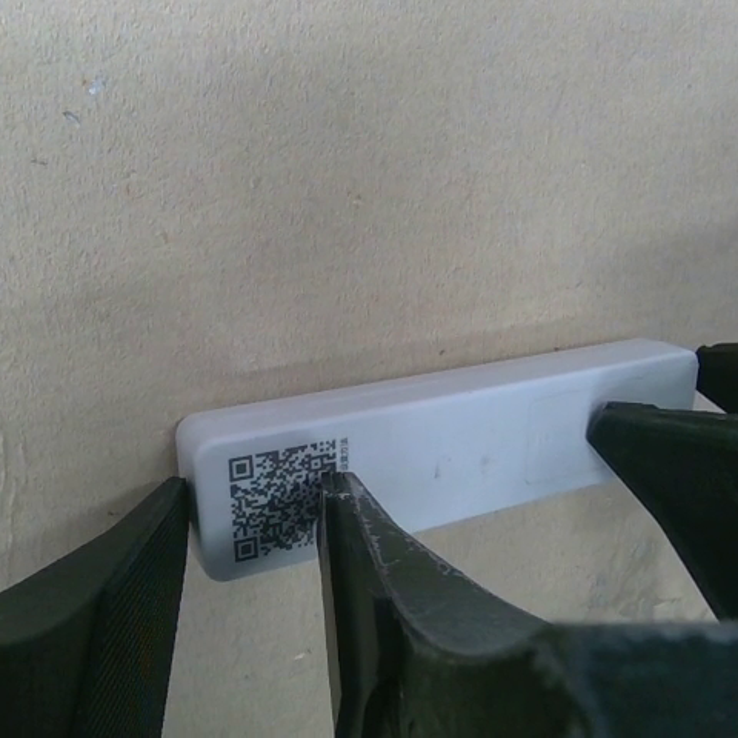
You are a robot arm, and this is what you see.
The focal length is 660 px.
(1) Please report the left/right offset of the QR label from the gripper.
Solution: right 0.2 cm
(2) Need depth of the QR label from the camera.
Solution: around 14.4 cm
